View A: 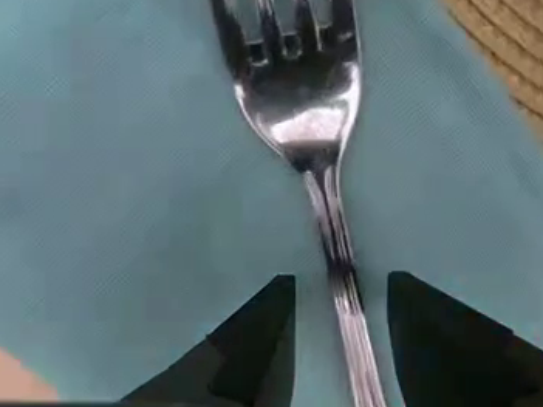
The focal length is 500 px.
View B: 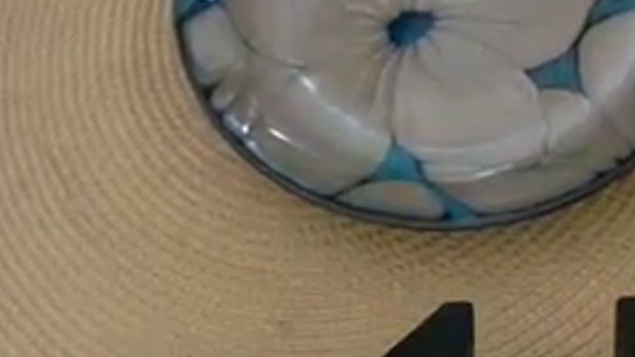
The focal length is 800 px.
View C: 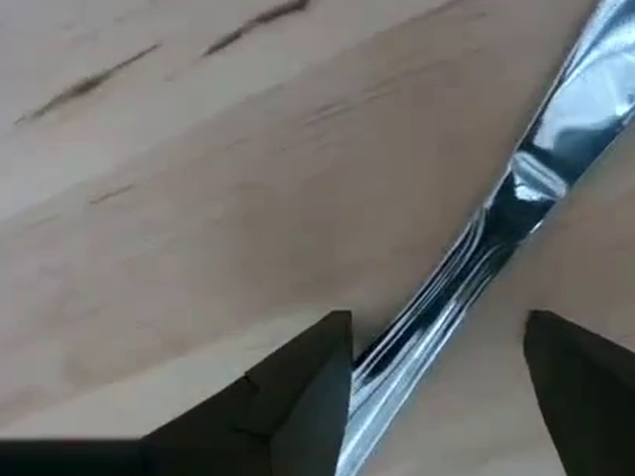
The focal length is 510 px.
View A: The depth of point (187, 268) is 113 millimeters.
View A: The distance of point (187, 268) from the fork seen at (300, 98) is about 46 millimeters.
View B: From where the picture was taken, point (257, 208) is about 312 millimeters away.
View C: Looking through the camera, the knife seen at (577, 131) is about 90 millimeters away.
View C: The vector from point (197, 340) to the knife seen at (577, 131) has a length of 91 millimeters.
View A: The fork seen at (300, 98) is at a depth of 96 millimeters.
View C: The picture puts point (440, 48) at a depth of 92 millimeters.
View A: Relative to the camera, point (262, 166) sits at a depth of 106 millimeters.
